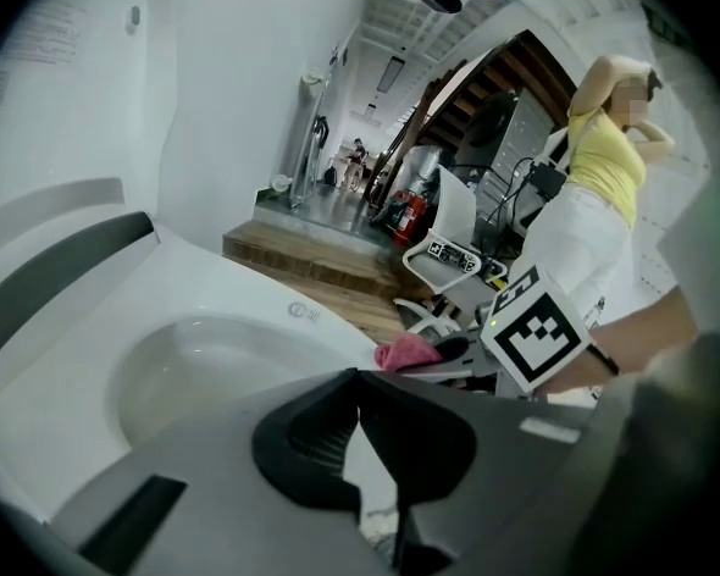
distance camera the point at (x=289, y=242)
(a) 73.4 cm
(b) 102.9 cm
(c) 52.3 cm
b
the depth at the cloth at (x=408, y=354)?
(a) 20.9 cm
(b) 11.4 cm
a
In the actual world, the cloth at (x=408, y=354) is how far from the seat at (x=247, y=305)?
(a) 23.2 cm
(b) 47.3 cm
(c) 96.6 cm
a
